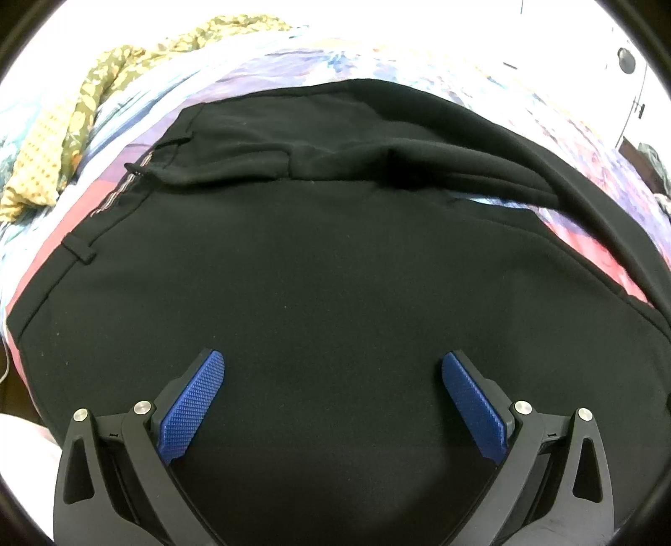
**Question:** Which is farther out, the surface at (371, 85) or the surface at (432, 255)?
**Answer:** the surface at (371, 85)

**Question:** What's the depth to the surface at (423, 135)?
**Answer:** 211 mm

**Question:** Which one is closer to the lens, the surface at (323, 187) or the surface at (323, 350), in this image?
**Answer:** the surface at (323, 350)

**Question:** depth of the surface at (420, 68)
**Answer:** 415 mm

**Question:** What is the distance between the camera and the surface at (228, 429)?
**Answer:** 86 mm

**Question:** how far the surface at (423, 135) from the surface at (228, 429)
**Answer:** 268 mm

